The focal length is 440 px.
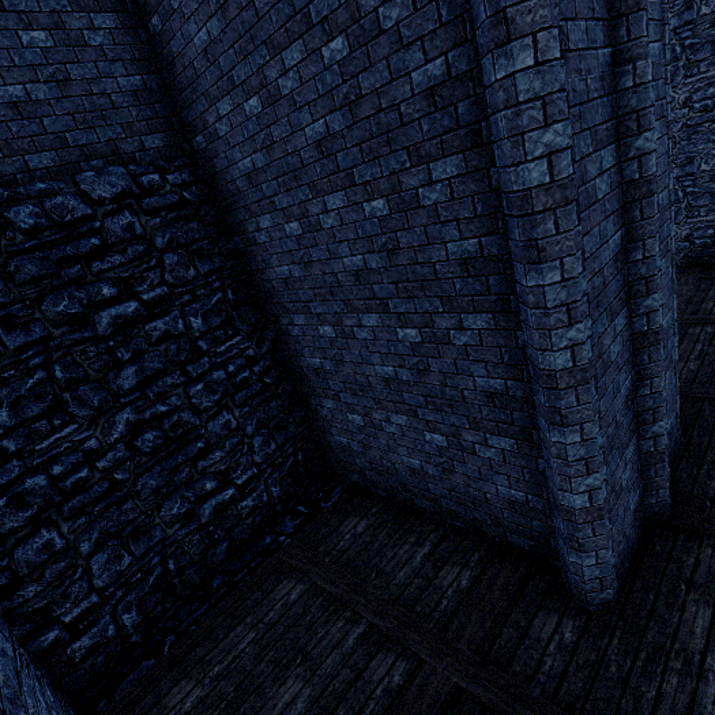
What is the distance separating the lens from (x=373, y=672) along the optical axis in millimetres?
4746

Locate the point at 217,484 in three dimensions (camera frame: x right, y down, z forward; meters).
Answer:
(-2.11, 1.89, 6.42)

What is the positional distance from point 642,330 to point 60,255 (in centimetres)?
657

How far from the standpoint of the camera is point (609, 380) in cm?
419

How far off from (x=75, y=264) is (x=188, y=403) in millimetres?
2288

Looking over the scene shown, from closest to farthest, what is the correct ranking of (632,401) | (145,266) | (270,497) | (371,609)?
(632,401) < (371,609) < (145,266) < (270,497)

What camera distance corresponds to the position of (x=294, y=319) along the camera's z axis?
670 cm

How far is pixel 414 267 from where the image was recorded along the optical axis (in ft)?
15.5

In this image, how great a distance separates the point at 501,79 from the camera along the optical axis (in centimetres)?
302

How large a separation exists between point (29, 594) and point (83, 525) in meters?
0.83

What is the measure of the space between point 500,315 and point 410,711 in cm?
394

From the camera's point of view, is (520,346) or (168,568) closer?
(520,346)

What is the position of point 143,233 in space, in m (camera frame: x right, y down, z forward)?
(-2.93, -1.69, 5.79)

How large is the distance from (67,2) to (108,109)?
48.9 inches

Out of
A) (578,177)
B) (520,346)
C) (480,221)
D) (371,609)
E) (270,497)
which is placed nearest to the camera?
(578,177)

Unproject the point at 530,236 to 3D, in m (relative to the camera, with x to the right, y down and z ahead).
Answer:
(1.31, -0.93, 3.39)

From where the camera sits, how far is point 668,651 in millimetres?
4279

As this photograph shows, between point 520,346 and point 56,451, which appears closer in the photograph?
point 520,346

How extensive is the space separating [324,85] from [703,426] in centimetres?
712

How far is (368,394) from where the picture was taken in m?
6.31

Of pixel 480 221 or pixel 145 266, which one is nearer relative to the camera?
pixel 480 221

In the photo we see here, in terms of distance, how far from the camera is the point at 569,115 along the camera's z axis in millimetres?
3170

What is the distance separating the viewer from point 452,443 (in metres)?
5.59
